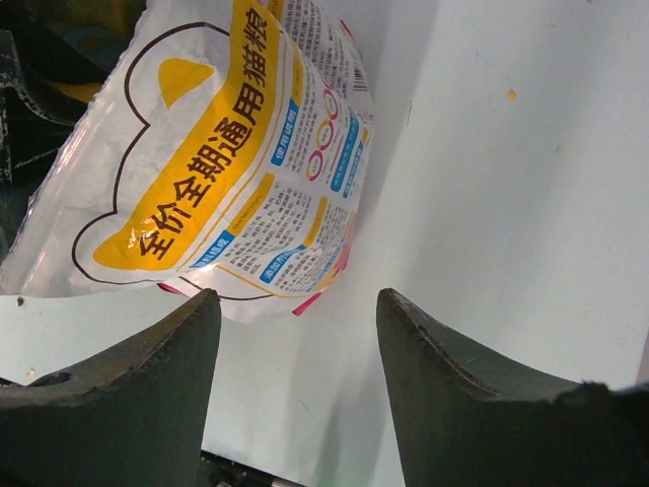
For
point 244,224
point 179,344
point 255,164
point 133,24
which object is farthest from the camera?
point 133,24

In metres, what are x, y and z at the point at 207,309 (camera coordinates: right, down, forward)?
(-0.034, 0.019, 0.126)

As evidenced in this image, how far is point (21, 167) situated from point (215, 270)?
11.1 centimetres

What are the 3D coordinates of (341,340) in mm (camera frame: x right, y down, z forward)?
(16, 97, 438)

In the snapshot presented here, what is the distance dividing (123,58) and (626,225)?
1.406ft

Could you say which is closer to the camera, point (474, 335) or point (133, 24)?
point (133, 24)

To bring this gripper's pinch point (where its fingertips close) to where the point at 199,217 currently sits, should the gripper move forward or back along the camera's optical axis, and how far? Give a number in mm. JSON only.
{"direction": "forward", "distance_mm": 67}

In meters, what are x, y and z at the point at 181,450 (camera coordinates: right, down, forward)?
(-0.033, 0.048, 0.099)

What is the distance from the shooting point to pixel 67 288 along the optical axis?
0.205 meters

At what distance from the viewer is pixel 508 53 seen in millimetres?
424

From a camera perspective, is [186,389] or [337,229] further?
[337,229]

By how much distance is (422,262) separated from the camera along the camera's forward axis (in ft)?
1.410

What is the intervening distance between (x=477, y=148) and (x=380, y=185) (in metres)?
0.097

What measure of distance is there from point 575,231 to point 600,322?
3.30 inches

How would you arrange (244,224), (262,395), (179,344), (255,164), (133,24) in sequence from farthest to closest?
1. (262,395)
2. (133,24)
3. (244,224)
4. (255,164)
5. (179,344)

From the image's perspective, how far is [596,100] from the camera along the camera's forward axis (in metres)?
0.411

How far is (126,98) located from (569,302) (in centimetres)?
40.3

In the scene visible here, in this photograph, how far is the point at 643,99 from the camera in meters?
0.406

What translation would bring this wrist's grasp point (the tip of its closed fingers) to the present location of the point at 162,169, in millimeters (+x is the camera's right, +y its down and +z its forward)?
(-63, -51, 42)

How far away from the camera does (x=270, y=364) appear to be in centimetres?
44.8

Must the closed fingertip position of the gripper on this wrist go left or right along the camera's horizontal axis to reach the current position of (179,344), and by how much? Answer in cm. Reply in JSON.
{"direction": "left", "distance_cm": 2.3}

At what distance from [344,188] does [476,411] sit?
0.233 meters

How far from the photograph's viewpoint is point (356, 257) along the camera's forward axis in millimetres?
440

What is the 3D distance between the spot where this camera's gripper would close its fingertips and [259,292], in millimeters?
145

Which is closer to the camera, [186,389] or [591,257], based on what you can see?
[186,389]

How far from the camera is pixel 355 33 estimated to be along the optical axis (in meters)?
0.447

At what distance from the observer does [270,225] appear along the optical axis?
245mm
